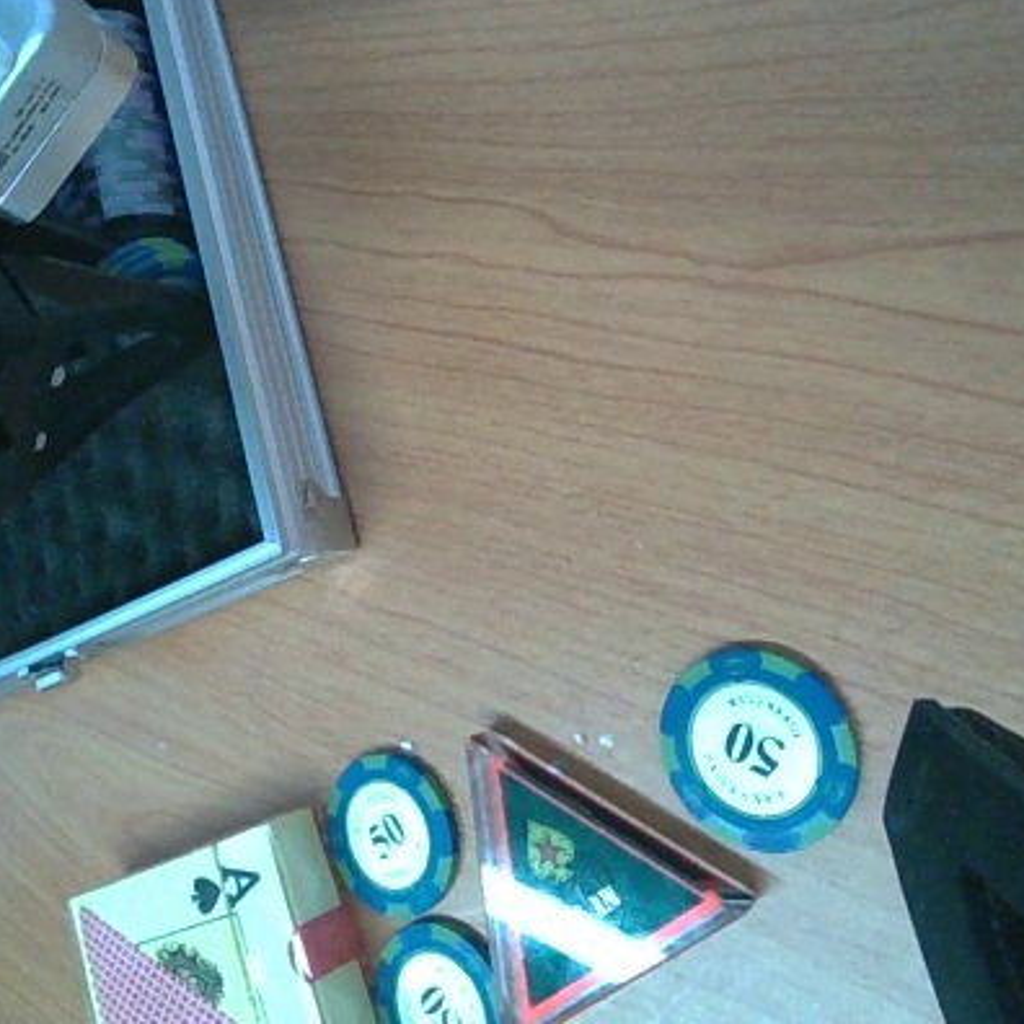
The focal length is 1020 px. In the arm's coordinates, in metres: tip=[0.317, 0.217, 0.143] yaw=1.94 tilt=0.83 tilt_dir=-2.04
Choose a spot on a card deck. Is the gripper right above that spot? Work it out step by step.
Card deck: pixel (218, 934)
Where the gripper would land: (820, 647)
Offset right in the picture ≈ -0.149 m
Offset up in the picture ≈ -0.082 m
Picture right, in the arm's axes = (cos(yaw), sin(yaw)) = (cos(1.94), sin(1.94)) = (-0.361, 0.933)
Picture up, in the arm's axes = (-sin(yaw), cos(yaw)) = (-0.933, -0.361)
Move = offset right × picture right + offset up × picture up = -0.149 × (-0.361, 0.933) + (-0.082) × (-0.933, -0.361) = (0.130, -0.109) m
Target = tip + move = (0.317, 0.217) + (0.130, -0.109) = (0.447, 0.108) m
Length of the move = √(0.130² + (-0.109)²) = 0.170 m
Lined up (within 0.02 m)? 0.170 ≥ 0.02, so no
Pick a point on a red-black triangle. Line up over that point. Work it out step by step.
Red-black triangle: pixel (593, 896)
Where the gripper would land: (820, 647)
Offset right in the picture ≈ -0.050 m
Offset up in the picture ≈ -0.056 m
Picture right, in the arm's axes = (cos(yaw), sin(yaw)) = (cos(1.94), sin(1.94)) = (-0.361, 0.933)
Picture up, in the arm's axes = (-sin(yaw), cos(yaw)) = (-0.933, -0.361)
Move = offset right × picture right + offset up × picture up = -0.050 × (-0.361, 0.933) + (-0.056) × (-0.933, -0.361) = (0.070, -0.026) m
Target = tip + move = (0.317, 0.217) + (0.070, -0.026) = (0.387, 0.191) m
Length of the move = √(0.070² + (-0.026)²) = 0.075 m
Lined up before moving (within 0.02 m)? 0.075 ≥ 0.02, so no
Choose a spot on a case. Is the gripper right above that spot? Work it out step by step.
Case: pixel (231, 301)
Where the gripper would land: (820, 647)
Offset right in the picture ≈ -0.139 m
Offset up in the picture ≈ 0.083 m
Picture right, in the arm's axes = (cos(yaw), sin(yaw)) = (cos(1.94), sin(1.94)) = (-0.361, 0.933)
Picture up, in the arm's axes = (-sin(yaw), cos(yaw)) = (-0.933, -0.361)
Move = offset right × picture right + offset up × picture up = -0.139 × (-0.361, 0.933) + 0.083 × (-0.933, -0.361) = (-0.027, -0.160) m
Target = tip + move = (0.317, 0.217) + (-0.027, -0.160) = (0.290, 0.057) m
Length of the move = √((-0.027)² + (-0.160)²) = 0.162 m
Lined up (within 0.02 m)? 0.162 ≥ 0.02, so no
